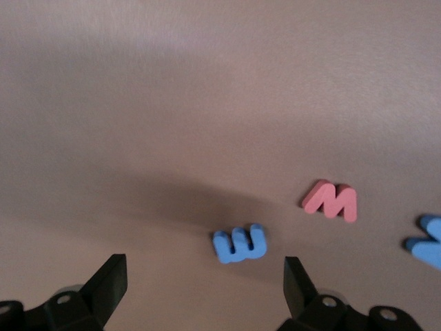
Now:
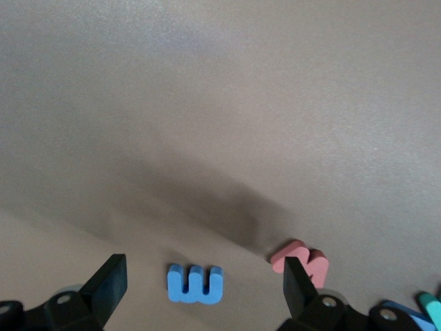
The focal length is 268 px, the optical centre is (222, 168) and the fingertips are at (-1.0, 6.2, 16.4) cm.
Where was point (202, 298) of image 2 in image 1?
[249, 255]
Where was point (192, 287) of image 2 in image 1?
[238, 246]
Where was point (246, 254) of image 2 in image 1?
[277, 205]
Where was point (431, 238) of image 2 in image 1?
out of view
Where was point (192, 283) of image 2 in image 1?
[237, 243]
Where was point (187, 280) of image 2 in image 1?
[232, 241]
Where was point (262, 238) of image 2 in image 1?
[288, 187]
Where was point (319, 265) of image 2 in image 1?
[348, 197]
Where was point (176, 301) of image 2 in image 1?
[227, 262]
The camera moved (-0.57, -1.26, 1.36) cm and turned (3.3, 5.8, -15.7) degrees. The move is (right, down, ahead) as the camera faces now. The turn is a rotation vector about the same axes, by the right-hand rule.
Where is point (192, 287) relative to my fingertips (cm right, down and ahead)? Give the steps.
Match in image 1: (238, 246)
Lens distortion: small
Corrected for the turn = (238, 246) rotated by (-3.3, -5.8, 15.7) degrees = (187, 261)
Parallax in y = 261 - 287 = -26 px
Pixels from centre = 261 - 168 = 93 px
Depth = (focal length * move down - pixels from centre * move ahead) / parallax = (268 * (-1.26) - 93 * 1.36) / (-26) = (-337.68 - 126.48) / (-26) = -464.16 / (-26) = 17.9 cm
Right of the camera = (x - centre x) * depth / focal length = (192 - 222) * 17.9 / 268 = -2.0 cm
Down from the camera = (y - centre y) * depth / focal length = (287 - 168) * 17.9 / 268 = 7.9 cm
Offset = (right, down, depth) - fingertips = (-2.0, 7.9, 17.9) - (-1.0, 6.2, 16.4) = (-1.0, 1.7, 1.5) cm
Between the fingers? no
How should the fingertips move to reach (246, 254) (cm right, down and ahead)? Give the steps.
Match in image 1: (277, 205)
Lens distortion: small
Corrected for the turn = (277, 205) rotated by (-3.3, -5.8, 15.7) degrees = (236, 230)
Parallax in y = 230 - 254 = -24 px
Pixels from centre = 230 - 168 = 62 px
Depth = (focal length * move down - pixels from centre * move ahead) / parallax = (268 * (-1.26) - 62 * 1.36) / (-24) = (-337.68 - 84.32) / (-24) = -422 / (-24) = 17.6 cm
Right of the camera = (x - centre x) * depth / focal length = (246 - 222) * 17.6 / 268 = 1.6 cm
Down from the camera = (y - centre y) * depth / focal length = (254 - 168) * 17.6 / 268 = 5.6 cm
Offset = (right, down, depth) - fingertips = (1.6, 5.6, 17.6) - (-1.0, 6.2, 16.4) = (2.6, -0.6, 1.2) cm
Between the fingers? maybe
